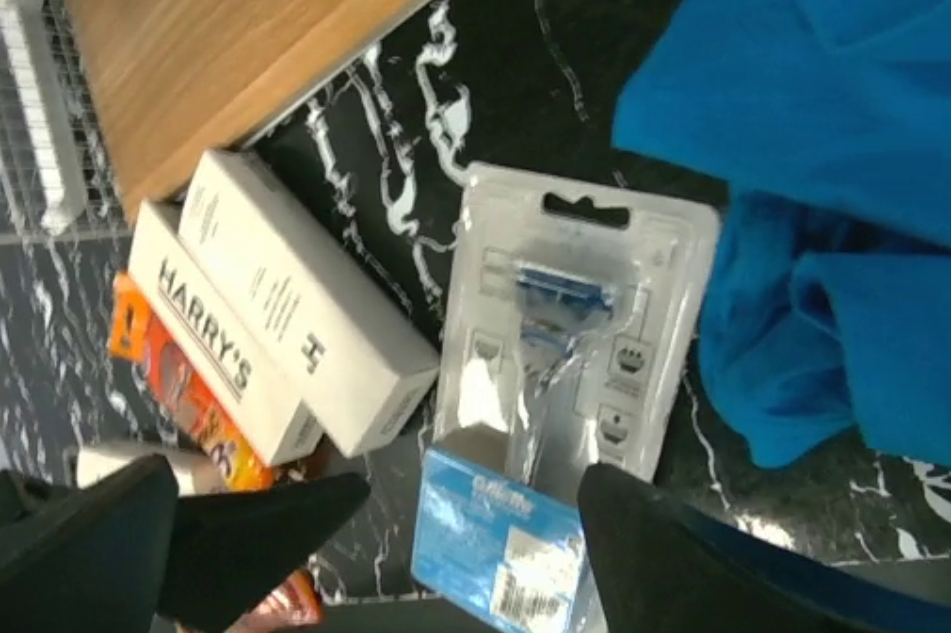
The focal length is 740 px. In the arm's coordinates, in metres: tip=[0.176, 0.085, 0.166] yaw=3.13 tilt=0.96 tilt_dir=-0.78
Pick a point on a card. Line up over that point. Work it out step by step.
Card: at (558, 432)
Spot straight below the gripper: (692, 353)
Error right in the image ≈ -0.053 m
Error up in the image ≈ -0.042 m
Image right, in the arm's axes = (cos(yaw), sin(yaw)) = (cos(3.13), sin(3.13)) = (-1.000, 0.012)
Image up, in the arm's axes = (-sin(yaw), cos(yaw)) = (-0.012, -1.000)
Move = error right × image right + error up × image up = -0.053 × (-1.000, 0.012) + (-0.042) × (-0.012, -1.000) = (0.054, 0.041) m
New position = tip + move = (0.176, 0.085) + (0.054, 0.041) = (0.230, 0.126) m
Length of the move = √(0.054² + 0.041²) = 0.068 m
Already lined up (within 0.02 m)? 0.068 ≥ 0.02, so no
